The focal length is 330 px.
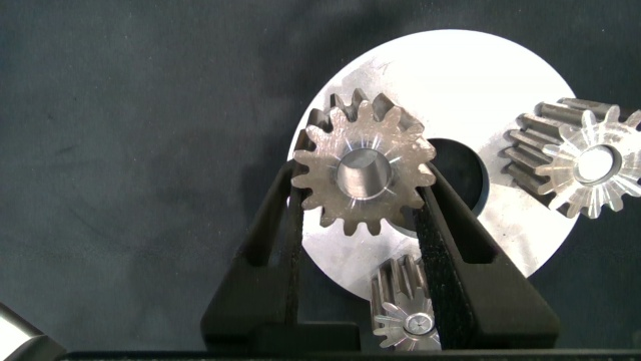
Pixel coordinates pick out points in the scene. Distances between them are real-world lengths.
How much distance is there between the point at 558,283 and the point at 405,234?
93 mm

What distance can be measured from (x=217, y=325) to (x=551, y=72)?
0.485ft

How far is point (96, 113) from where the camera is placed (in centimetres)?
15.8

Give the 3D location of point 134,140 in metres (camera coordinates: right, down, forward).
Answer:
(-0.095, -0.020, 0.161)

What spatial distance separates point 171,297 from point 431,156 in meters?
0.175

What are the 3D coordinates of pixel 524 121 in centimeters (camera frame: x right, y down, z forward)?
(8.2, -2.4, 13.3)

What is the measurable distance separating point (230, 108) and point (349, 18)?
66mm

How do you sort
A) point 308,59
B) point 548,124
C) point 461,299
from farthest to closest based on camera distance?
point 308,59, point 548,124, point 461,299

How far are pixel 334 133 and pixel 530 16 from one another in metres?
0.102

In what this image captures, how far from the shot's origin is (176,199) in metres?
0.170

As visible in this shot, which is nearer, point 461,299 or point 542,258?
point 461,299

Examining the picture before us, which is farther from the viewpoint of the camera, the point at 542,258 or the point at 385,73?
the point at 542,258

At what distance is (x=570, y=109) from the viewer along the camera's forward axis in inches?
4.65

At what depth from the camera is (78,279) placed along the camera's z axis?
0.636ft

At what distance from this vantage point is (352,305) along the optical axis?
7.27 inches

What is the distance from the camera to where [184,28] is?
0.464ft

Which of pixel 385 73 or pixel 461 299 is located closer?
pixel 461 299

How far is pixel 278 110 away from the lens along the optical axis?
15.0 cm

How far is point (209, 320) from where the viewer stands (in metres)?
0.067

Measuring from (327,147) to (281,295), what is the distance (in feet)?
0.138

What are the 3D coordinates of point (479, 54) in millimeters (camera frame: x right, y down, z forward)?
(61, -50, 127)

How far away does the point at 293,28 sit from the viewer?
0.452 ft

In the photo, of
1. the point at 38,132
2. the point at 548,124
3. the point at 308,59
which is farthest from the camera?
the point at 38,132
